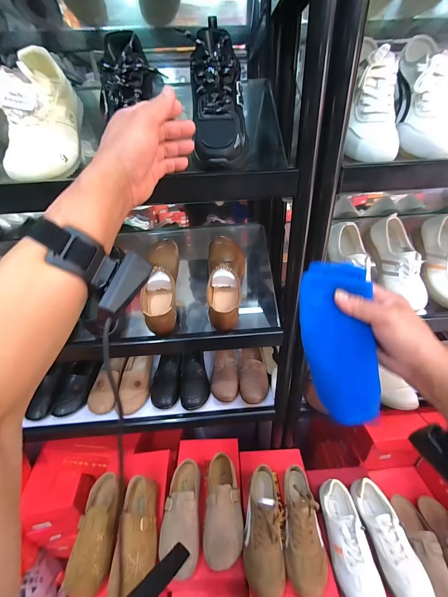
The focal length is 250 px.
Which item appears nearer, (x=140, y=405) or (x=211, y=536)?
(x=211, y=536)

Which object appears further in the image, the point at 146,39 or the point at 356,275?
the point at 146,39

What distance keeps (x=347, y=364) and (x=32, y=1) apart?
3.264ft

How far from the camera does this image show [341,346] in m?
0.29

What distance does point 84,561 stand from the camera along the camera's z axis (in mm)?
543

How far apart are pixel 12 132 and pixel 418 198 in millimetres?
1035

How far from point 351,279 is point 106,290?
0.837 feet

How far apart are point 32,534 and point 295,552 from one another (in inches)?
33.97

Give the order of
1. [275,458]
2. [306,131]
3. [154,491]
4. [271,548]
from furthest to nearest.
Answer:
[275,458], [154,491], [271,548], [306,131]

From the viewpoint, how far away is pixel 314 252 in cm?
46.0

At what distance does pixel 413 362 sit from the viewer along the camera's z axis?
0.844 ft

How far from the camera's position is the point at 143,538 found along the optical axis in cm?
56.2

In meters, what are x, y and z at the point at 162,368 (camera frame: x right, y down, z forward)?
(-0.190, 0.217, 0.777)

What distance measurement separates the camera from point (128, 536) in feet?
1.83

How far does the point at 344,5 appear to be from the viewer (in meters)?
0.30

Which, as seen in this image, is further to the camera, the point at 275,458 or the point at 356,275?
the point at 275,458

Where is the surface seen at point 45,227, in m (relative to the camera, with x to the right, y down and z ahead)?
(-0.143, -0.057, 0.202)

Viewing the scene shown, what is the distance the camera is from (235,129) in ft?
1.29

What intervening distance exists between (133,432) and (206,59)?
995 mm

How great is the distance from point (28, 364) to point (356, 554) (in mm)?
727

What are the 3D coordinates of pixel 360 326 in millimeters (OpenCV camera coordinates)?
(153, 32, 283)

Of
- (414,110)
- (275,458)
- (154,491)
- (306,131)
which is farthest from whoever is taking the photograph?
(275,458)

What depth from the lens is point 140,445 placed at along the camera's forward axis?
89.0cm
